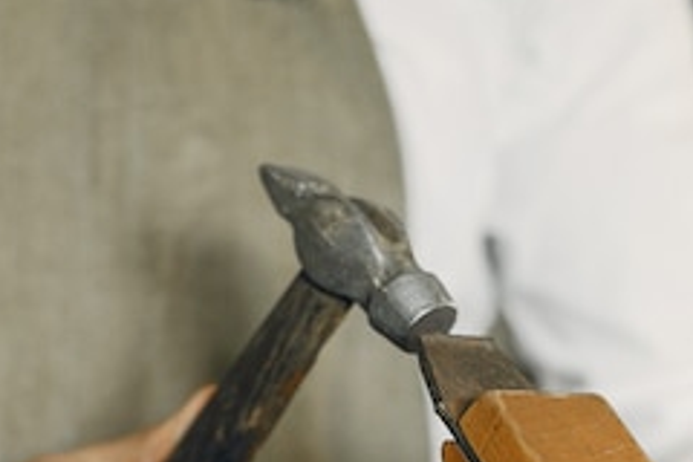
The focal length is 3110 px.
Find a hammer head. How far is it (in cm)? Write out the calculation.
Pixel: (359, 255)
Opposite edges: (264, 166), (443, 333)
Span in the image = √((443 − 264)² + (333 − 166)²) = 245 px
Actual span ≈ 7.2 cm
Depth = focal length × actual span ÷ span in the image = 3110 × 7.2 ÷ 245 = 91.4 cm
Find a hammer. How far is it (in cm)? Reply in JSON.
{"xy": [272, 376], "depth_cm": 94.6}
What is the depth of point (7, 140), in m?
1.060
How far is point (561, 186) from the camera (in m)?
1.130
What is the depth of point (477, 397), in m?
0.890
